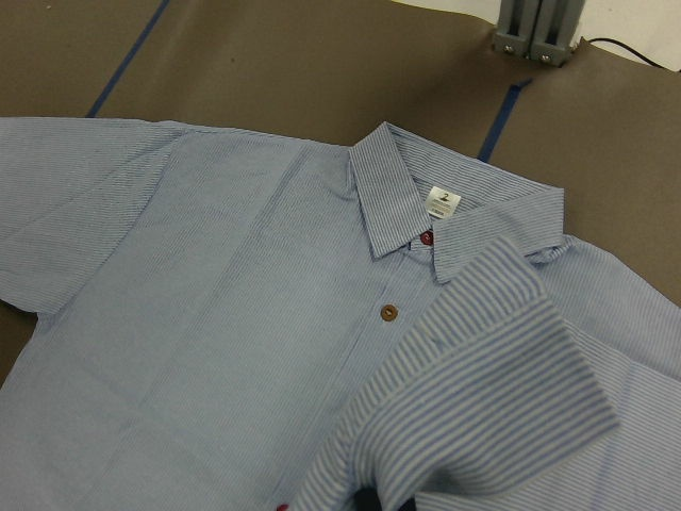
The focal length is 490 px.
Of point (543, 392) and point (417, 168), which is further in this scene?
point (417, 168)

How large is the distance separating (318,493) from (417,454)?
0.032 meters

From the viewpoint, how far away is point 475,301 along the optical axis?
0.149 m

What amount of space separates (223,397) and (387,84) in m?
0.320

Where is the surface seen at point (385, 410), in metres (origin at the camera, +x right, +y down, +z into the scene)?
(0.013, 0.046, 0.144)

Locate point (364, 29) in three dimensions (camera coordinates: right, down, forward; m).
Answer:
(0.023, -0.227, 0.496)

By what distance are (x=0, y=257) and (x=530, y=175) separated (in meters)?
0.510

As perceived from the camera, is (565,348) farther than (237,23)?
No

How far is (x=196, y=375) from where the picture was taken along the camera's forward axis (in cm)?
41.1

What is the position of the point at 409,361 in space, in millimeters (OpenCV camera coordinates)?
(20, 33, 149)

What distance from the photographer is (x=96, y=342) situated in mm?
439

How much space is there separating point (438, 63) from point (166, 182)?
0.939 feet

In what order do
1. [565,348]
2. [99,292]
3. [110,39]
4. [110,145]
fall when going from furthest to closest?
[110,39] > [110,145] > [99,292] > [565,348]

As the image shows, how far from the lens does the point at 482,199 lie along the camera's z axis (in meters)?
0.415

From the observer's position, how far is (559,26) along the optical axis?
1.326 feet

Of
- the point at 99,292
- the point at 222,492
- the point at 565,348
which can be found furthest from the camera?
the point at 99,292

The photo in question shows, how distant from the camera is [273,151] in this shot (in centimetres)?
46.9

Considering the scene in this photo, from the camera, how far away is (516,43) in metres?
0.436

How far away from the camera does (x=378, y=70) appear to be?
0.477 metres

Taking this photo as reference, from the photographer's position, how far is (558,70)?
44.0 cm

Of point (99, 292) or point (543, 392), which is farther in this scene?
point (99, 292)

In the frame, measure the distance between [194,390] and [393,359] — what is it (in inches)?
11.85

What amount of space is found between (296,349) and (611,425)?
0.286m
